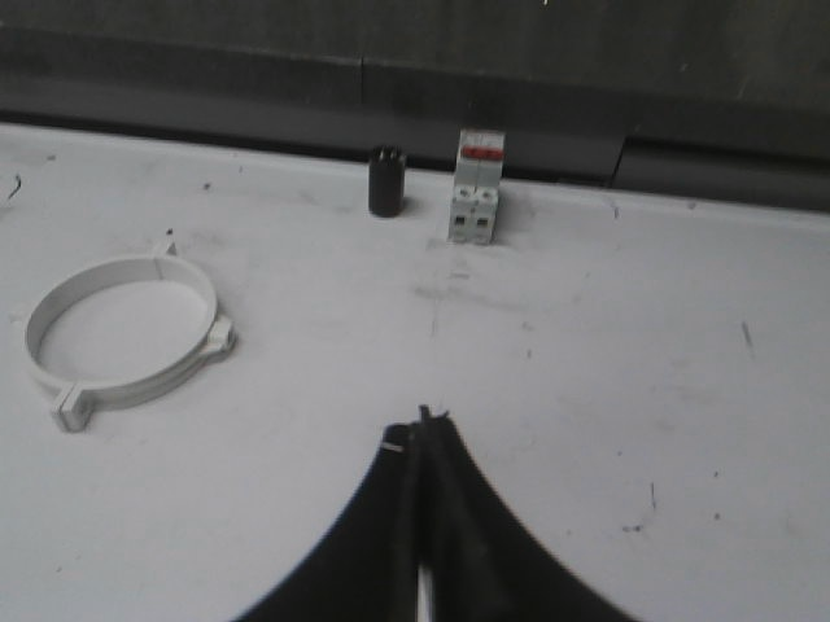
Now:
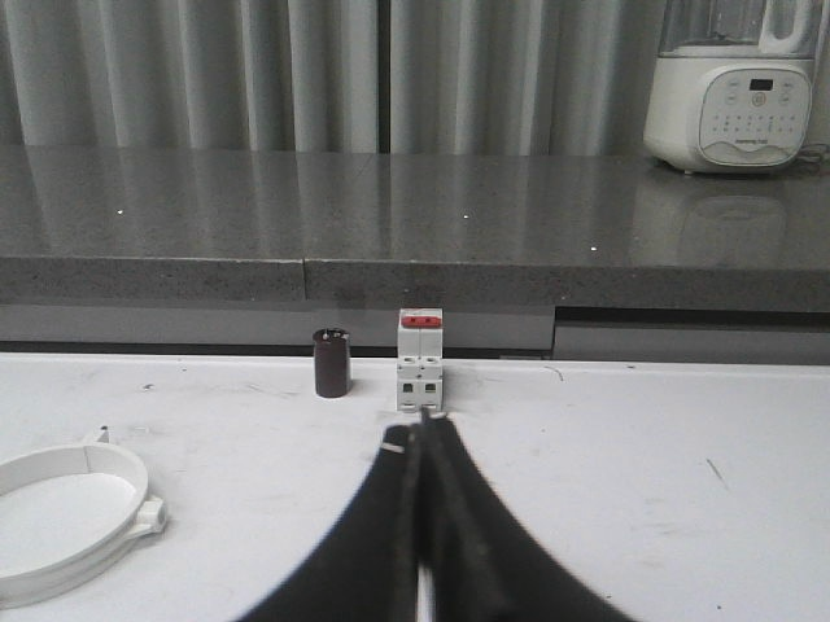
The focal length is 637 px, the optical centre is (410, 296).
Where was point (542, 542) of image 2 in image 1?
[568, 394]
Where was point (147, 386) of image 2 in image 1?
[205, 186]
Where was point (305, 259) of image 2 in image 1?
[363, 60]
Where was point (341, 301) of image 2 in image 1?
[399, 109]
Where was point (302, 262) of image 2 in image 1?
[361, 64]
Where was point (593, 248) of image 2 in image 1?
[682, 66]
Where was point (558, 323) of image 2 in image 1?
[625, 151]
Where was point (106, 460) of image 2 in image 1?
[176, 272]
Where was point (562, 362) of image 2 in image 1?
[621, 193]
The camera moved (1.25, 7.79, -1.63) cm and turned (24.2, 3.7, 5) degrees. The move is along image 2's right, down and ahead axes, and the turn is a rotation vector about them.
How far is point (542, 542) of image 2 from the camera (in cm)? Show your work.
Same point in image 1: (568, 394)
Lens distortion: small
Without the rotation = (568, 394) rotated by (-24.2, -3.7, -5) degrees = (570, 688)
Parallax in y = 688 - 542 = 146 px
Pixels from centre = 688 - 296 = 392 px
Depth = (focal length · move down - pixels from centre · move ahead) / parallax = (637 · 7.79 - 392 · (-1.63)) / 146 = (4962.23 - (-638.96)) / 146 = 5601.19 / 146 = 38.4 cm
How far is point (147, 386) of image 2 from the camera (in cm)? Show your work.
Same point in image 1: (205, 186)
Lens distortion: small
Without the rotation = (205, 186) rotated by (-24.2, -3.7, -5) degrees = (156, 481)
Parallax in y = 481 - 386 = 95 px
Pixels from centre = 481 - 296 = 185 px
Depth = (focal length · move down - pixels from centre · move ahead) / parallax = (637 · 7.79 - 185 · (-1.63)) / 95 = (4962.23 - (-301.55)) / 95 = 5263.78 / 95 = 55.4 cm
